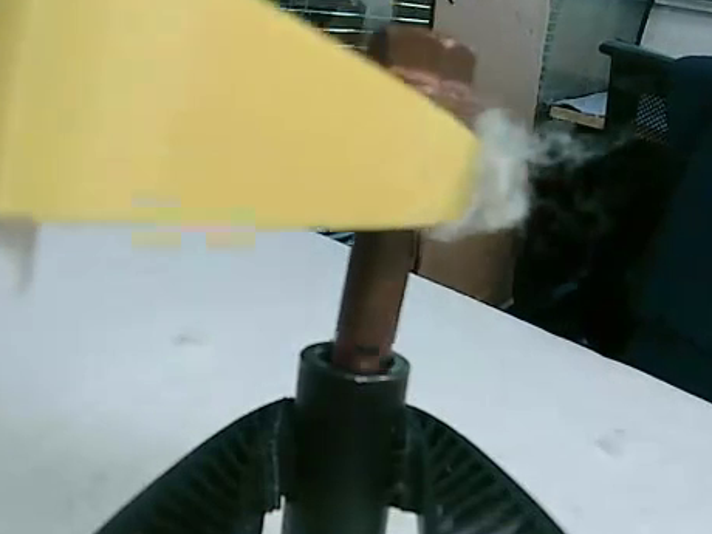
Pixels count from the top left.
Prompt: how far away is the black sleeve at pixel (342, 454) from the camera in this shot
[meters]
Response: Depth: 0.121m.

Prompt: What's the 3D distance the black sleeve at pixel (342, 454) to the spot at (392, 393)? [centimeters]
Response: I get 1.4cm.

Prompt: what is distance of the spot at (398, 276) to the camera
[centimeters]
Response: That's 12.1cm.

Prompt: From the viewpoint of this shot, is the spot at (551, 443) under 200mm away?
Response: nope

